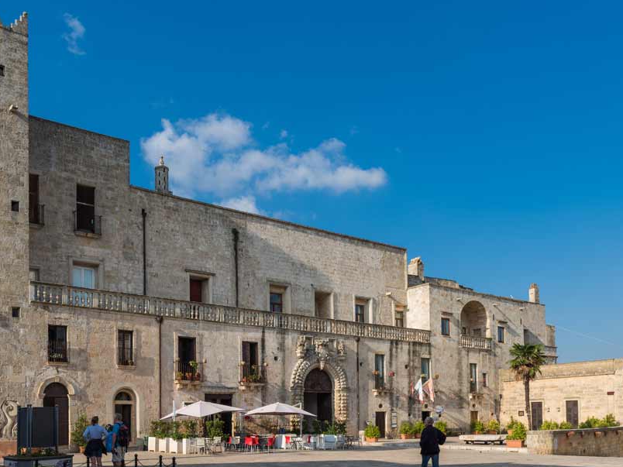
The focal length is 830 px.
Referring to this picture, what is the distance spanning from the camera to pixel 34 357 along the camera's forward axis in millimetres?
30584

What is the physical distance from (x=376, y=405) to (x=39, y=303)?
774 inches

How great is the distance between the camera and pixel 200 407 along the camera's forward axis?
32.1m

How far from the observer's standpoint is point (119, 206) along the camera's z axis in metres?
36.8

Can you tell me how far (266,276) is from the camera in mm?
43137

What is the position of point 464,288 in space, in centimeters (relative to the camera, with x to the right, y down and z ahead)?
(1033, 371, 5632)

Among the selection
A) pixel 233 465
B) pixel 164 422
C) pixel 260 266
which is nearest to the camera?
pixel 233 465

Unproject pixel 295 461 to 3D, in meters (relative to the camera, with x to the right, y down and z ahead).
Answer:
(-0.53, 7.54, 27.63)

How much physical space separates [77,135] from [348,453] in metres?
17.6

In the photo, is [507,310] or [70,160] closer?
[70,160]

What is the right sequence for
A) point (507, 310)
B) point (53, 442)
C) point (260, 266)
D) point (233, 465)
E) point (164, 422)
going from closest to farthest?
point (53, 442) → point (233, 465) → point (164, 422) → point (260, 266) → point (507, 310)

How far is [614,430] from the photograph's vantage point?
42143 mm

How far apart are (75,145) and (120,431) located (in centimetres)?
1645

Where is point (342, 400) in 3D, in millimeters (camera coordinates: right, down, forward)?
(1532, 8429, 42014)

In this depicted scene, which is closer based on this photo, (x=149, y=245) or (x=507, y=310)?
(x=149, y=245)

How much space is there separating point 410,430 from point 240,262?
12.7 m

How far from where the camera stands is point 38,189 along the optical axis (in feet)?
112

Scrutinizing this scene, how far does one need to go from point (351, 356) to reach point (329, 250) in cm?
666

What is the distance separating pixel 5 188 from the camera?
31495 millimetres

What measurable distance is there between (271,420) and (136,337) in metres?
8.12

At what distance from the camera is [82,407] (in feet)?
104

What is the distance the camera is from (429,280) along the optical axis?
57782mm

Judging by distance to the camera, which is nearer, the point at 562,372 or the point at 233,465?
the point at 233,465
